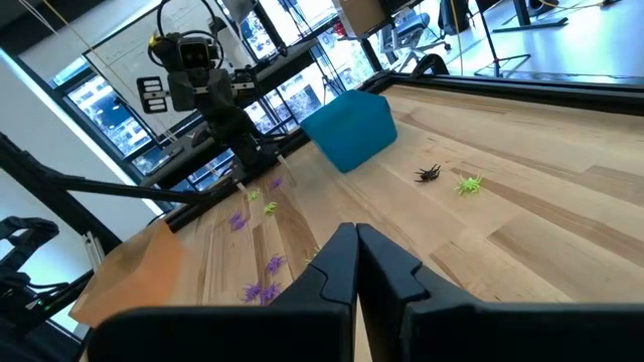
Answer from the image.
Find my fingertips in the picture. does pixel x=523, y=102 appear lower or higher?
In the picture, pixel x=523, y=102 appears higher than the fingertips.
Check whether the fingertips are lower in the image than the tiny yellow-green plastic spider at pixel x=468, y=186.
Yes.
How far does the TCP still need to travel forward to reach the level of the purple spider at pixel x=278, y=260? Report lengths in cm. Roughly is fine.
About 26 cm, forward only.
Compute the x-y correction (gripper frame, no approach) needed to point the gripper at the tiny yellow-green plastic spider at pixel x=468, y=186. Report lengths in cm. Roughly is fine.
Move 14 cm to the right and 7 cm down.
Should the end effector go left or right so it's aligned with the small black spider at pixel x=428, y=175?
Right, judging by the image.
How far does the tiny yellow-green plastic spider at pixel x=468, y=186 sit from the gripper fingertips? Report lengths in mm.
The gap is 271 mm.
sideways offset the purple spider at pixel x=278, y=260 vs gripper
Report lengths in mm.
Just about 78 mm to the left.
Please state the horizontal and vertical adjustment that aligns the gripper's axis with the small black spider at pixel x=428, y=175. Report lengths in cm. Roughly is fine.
Aligning the claw with the small black spider at pixel x=428, y=175 in the gripper's own frame takes 11 cm to the right and 8 cm down.
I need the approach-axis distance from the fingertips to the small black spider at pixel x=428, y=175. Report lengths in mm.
Around 277 mm to go.
